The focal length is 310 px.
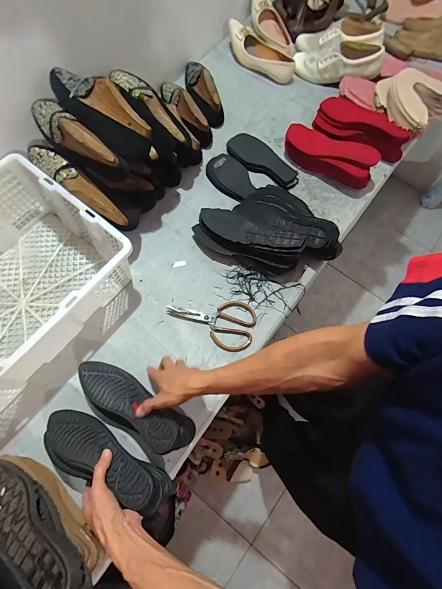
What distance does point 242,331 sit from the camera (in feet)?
2.277

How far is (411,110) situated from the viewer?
74.1cm

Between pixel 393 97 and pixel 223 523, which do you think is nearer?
pixel 393 97

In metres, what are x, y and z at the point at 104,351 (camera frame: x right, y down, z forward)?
(-0.254, 0.125, 0.677)

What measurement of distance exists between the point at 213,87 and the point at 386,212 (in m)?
1.150

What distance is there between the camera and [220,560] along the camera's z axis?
1150 millimetres

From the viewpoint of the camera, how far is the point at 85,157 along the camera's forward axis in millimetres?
621

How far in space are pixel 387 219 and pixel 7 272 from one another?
162.3 centimetres

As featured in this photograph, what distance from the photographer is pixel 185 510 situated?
3.830 ft

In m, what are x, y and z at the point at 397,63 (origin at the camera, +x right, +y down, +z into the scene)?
(0.505, -0.661, 0.885)

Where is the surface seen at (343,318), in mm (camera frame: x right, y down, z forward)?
(577, 111, 1455)

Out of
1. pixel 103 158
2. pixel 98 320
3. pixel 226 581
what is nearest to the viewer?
pixel 103 158

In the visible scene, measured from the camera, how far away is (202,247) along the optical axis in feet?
2.484

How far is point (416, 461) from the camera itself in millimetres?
280

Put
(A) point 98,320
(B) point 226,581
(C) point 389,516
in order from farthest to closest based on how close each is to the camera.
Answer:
(B) point 226,581 → (A) point 98,320 → (C) point 389,516

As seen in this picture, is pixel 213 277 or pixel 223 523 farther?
pixel 223 523

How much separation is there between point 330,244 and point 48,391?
0.675m

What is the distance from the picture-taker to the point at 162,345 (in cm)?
68.6

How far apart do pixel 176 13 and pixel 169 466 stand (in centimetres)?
107.0

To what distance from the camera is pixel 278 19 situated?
0.971 meters

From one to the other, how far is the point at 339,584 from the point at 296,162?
1.435 meters

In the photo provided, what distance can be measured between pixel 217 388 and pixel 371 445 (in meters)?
0.218

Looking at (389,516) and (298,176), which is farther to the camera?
(298,176)
